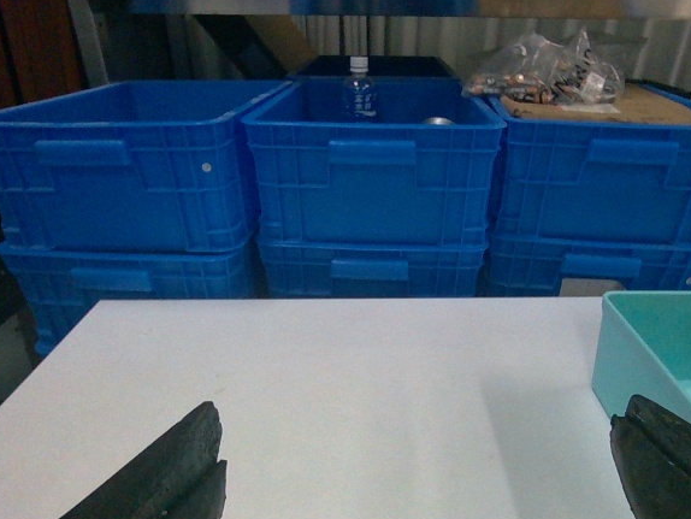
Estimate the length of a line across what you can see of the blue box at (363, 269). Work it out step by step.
Real span ~ 28.7 cm
Edges: (265, 267), (477, 273)
Span in the image = sqrt((477 - 265)**2 + (273 - 267)**2) = 212 px
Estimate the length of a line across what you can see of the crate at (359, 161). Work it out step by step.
Real span ~ 28.6 cm
Edges: (255, 161), (492, 161)
Span in the image = 492 - 255 = 237 px
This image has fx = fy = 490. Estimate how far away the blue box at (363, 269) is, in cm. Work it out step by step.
Depth = focal length * real span / span in the image = 490 * 28.7 / 212 = 66.3 cm
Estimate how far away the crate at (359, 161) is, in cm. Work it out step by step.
Depth = focal length * real span / span in the image = 490 * 28.6 / 237 = 59.1 cm
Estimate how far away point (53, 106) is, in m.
0.66
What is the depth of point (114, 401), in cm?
45.8
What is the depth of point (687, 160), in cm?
60.2
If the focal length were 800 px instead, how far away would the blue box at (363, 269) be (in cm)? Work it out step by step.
Depth = focal length * real span / span in the image = 800 * 28.7 / 212 = 108.3 cm
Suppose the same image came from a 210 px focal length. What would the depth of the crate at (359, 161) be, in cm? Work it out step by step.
Depth = focal length * real span / span in the image = 210 * 28.6 / 237 = 25.3 cm
